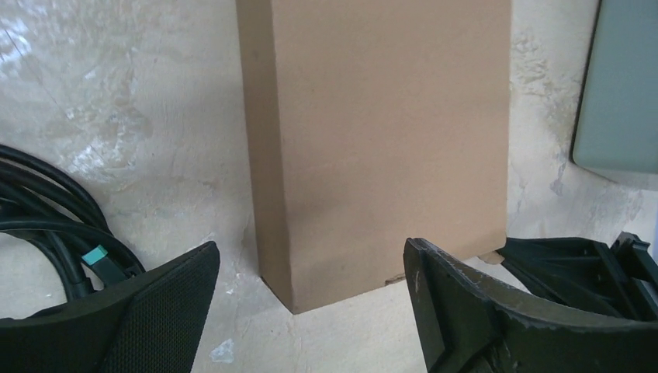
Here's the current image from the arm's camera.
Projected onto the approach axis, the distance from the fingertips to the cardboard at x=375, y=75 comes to 3.5 inches.
